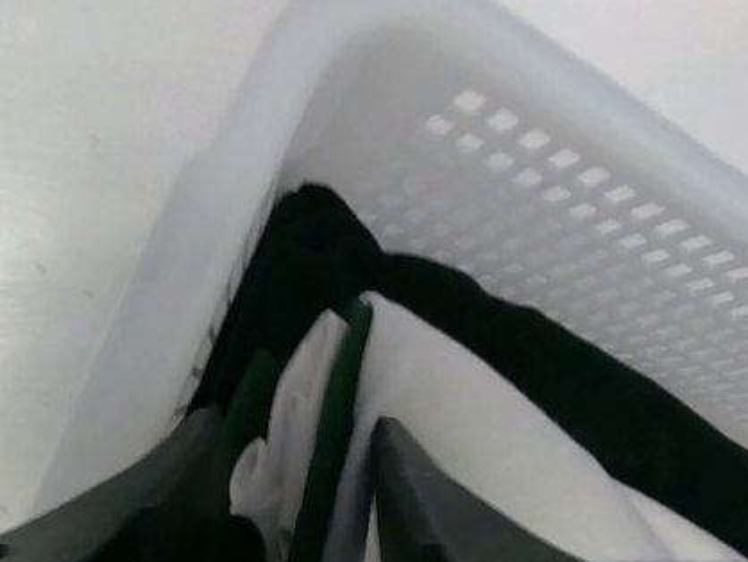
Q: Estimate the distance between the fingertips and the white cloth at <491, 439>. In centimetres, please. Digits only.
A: 4.8
